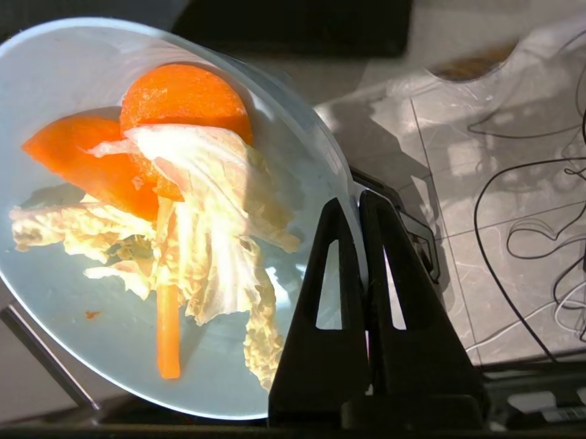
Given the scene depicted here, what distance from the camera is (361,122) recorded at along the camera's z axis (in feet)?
3.33

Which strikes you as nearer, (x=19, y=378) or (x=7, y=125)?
(x=7, y=125)

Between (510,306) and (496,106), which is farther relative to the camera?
(510,306)

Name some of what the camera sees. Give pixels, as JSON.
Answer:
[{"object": "scraps", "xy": [189, 182]}, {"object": "dish", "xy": [54, 79]}]

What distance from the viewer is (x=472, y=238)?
1107 mm

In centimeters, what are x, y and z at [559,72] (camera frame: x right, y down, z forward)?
(63.1, -35.0, 87.3)

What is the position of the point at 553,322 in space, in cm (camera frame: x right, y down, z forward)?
(84.5, 33.5, 119.4)

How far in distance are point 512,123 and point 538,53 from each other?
16.7cm

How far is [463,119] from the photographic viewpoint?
3.165 feet

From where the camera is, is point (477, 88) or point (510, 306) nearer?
point (477, 88)

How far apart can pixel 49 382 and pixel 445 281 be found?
3.621ft

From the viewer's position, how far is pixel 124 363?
0.615 ft

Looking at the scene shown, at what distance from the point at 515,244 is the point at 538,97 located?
0.42 m

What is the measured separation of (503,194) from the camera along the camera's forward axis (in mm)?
1030

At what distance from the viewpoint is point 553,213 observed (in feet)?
3.37

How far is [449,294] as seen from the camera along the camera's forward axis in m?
1.21

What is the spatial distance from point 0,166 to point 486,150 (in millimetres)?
1043

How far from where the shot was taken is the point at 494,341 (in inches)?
49.93
